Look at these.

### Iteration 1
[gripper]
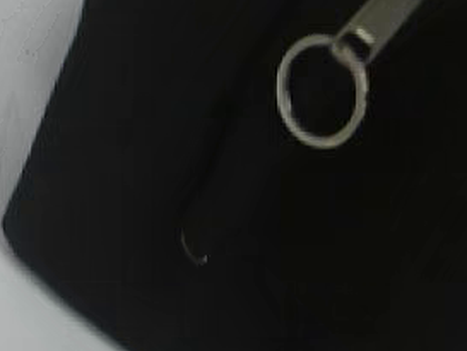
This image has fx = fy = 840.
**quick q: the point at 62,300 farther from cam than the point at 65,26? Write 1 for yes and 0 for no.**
0

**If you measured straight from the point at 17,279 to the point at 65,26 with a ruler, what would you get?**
The straight-line distance between the point at 17,279 and the point at 65,26 is 9.5 centimetres.


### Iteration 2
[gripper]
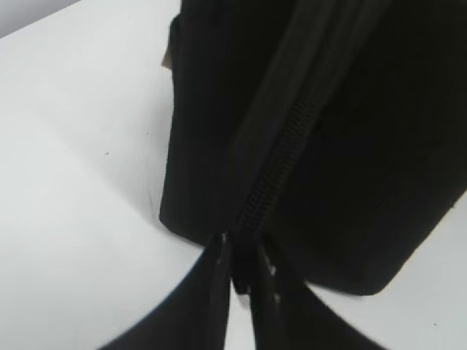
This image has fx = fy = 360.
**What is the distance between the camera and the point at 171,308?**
The camera's distance to the point at 171,308 comes out to 7.5 centimetres.

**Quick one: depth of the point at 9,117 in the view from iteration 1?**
From where the picture was taken, the point at 9,117 in the view from iteration 1 is about 27.0 centimetres away.

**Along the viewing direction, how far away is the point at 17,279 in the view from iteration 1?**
The distance between the lens and the point at 17,279 in the view from iteration 1 is 24.4 centimetres.

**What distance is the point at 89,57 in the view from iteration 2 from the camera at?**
The distance between the lens and the point at 89,57 in the view from iteration 2 is 37.6 centimetres.

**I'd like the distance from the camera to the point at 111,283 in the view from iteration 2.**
Relative to the camera, the point at 111,283 in the view from iteration 2 sits at a depth of 23.1 centimetres.

